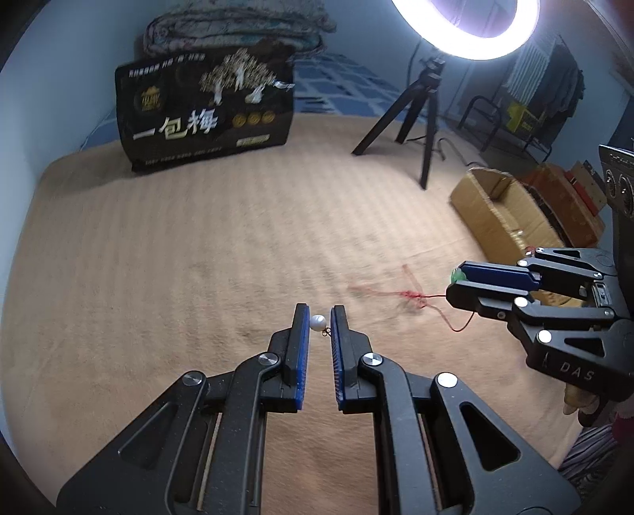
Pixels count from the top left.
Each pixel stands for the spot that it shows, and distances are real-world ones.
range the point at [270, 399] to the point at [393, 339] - 16 cm
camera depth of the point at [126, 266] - 18 cm
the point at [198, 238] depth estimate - 22 cm
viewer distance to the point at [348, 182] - 31 cm
